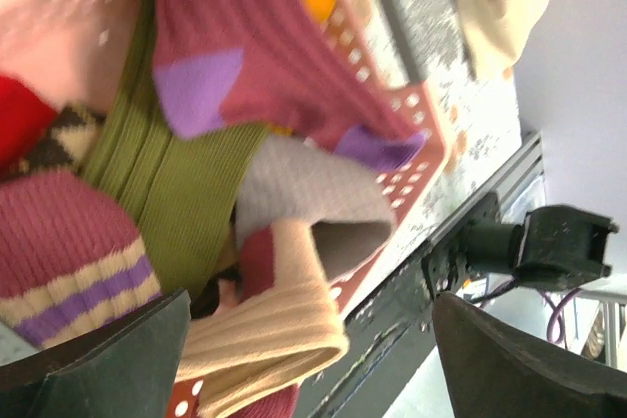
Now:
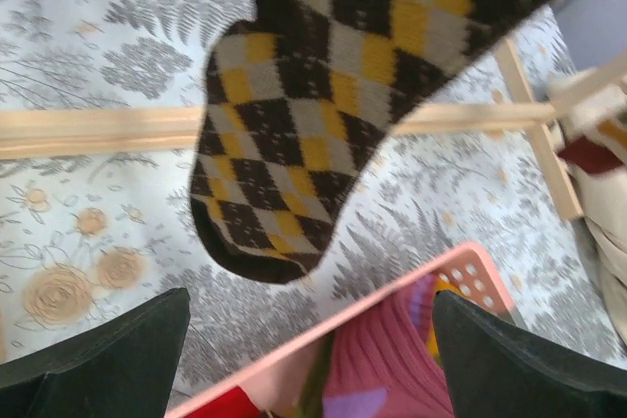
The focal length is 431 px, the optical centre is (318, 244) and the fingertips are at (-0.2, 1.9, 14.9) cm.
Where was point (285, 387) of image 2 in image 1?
[95, 79]
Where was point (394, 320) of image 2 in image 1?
out of view
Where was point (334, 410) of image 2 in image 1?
[174, 84]
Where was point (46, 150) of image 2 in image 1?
out of view
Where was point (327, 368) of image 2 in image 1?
[154, 30]
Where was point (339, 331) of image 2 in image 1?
out of view
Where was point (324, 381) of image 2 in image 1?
[153, 46]
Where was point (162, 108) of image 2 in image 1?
out of view
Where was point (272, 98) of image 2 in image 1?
out of view
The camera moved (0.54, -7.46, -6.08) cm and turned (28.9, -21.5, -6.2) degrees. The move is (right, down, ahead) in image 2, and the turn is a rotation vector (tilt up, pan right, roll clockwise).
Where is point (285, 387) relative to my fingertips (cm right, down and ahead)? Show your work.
Same point in image 1: (95, 79)
Lens distortion: small
Without the rotation = (95, 79) rotated by (-28.9, 21.5, 6.2) degrees = (288, 300)
Disparity in y = 300 - 387 = -87 px
Pixels from centre = 300 - 244 = 56 px
Depth = (focal length * move down - pixels from centre * move ahead) / disparity = (431 * (-7.46) - 56 * (-6.08)) / (-87) = (-3215.26 - (-340.48)) / (-87) = -2874.78 / (-87) = 33.0 cm
Right of the camera = (x - centre x) * depth / focal length = (285 - 318) * 33.0 / 431 = -2.5 cm
Down from the camera = (y - centre y) * depth / focal length = (387 - 244) * 33.0 / 431 = 10.9 cm
Offset = (right, down, depth) - fingertips = (-2.5, 10.9, 33.0) - (-0.2, 1.9, 14.9) = (-2.3, 9.0, 18.1) cm
If I closed now, would that point be between the fingertips? no
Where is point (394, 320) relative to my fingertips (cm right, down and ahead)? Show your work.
Same point in image 1: out of view, so can't triangulate
Depth ~ 27.3 cm
Right of the camera = (x - centre x) * depth / focal length = (394 - 318) * 27.3 / 431 = 4.8 cm
Down from the camera = (y - centre y) * depth / focal length = (320 - 244) * 27.3 / 431 = 4.8 cm
Offset = (right, down, depth) - fingertips = (4.8, 4.8, 27.3) - (-0.2, 1.9, 14.9) = (5.0, 2.9, 12.4) cm
If I closed now, would that point be between the fingertips? no
